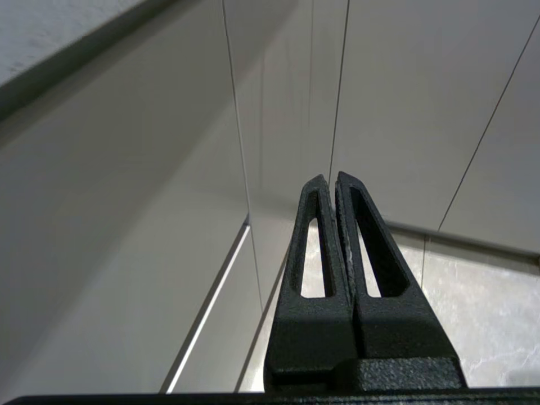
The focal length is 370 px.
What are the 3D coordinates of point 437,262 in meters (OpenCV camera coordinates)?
(0.487, 0.175, 1.030)

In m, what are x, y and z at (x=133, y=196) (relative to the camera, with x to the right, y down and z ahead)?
(-0.100, -0.005, 0.275)

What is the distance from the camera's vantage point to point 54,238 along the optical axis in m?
0.213

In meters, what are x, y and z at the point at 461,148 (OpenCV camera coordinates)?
(0.424, -0.121, 0.781)

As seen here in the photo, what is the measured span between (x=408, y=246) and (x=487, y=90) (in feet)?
1.741

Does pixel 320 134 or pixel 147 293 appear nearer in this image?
pixel 147 293

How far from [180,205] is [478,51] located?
60.8 centimetres

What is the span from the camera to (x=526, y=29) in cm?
58.1

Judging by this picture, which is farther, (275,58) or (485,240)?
(485,240)

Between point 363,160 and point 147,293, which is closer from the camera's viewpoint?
point 147,293

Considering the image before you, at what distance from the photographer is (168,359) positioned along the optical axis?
39.2cm

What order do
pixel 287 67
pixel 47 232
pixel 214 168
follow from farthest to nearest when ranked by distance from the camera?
pixel 287 67, pixel 214 168, pixel 47 232

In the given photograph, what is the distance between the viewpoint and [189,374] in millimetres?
455

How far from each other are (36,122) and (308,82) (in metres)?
0.592

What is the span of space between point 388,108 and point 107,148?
66.8 centimetres

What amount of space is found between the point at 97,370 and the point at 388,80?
0.693m

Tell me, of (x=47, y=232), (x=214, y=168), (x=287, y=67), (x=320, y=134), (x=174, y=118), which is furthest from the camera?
(x=320, y=134)

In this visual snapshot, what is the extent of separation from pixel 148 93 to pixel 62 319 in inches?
6.22

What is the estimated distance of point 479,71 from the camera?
65.5 cm

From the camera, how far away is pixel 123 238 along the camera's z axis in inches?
10.85

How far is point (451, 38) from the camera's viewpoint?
0.634 meters

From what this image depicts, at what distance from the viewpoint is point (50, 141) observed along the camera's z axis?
19.7cm

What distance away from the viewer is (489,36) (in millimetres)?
609
